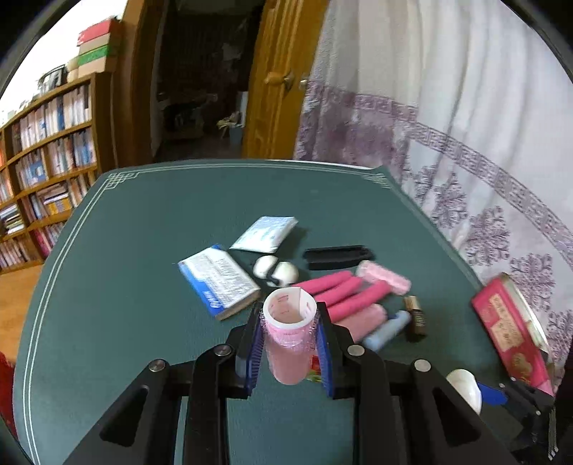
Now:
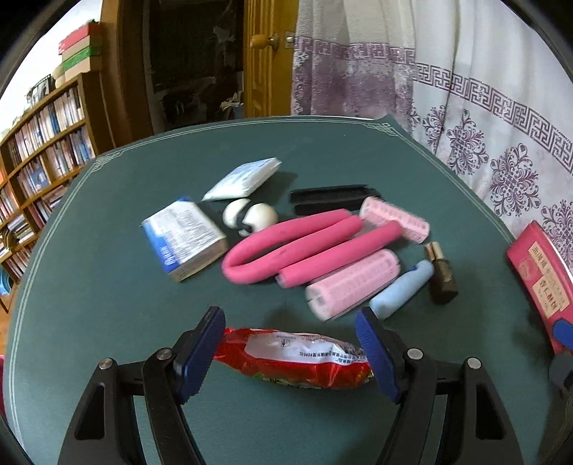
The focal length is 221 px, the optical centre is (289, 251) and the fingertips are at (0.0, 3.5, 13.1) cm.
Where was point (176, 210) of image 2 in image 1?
[212, 257]
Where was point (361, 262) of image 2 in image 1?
[359, 313]
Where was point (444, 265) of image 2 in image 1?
[418, 314]
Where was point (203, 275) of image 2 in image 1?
[239, 317]
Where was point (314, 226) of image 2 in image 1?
[327, 285]
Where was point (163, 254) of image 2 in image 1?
[207, 297]
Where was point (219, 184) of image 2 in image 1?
[247, 236]
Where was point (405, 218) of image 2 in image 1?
[392, 278]
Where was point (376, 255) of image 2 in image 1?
[369, 308]
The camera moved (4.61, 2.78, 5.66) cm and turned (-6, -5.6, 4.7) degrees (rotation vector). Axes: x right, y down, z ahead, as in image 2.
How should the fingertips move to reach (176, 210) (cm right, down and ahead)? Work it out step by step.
In image 1: (212, 257)
Lens distortion: too large to triangulate
Estimated depth ≈ 19.5 cm
Right of the camera ≈ -11.2 cm
Down from the camera ≈ -4.0 cm
Offset = (right, down, depth) − fingertips = (-11.2, -4.0, 19.5) − (0.0, 3.5, 13.1) = (-11.2, -7.5, 6.4) cm
Between the fingers? no
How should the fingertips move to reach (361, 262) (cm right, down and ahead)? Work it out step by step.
In image 1: (359, 313)
Lens distortion: too large to triangulate
Estimated depth ≈ 15.5 cm
Right of the camera ≈ 5.3 cm
Down from the camera ≈ 0.9 cm
Offset = (right, down, depth) − fingertips = (5.3, 0.9, 15.5) − (0.0, 3.5, 13.1) = (5.3, -2.6, 2.4) cm
Between the fingers? no
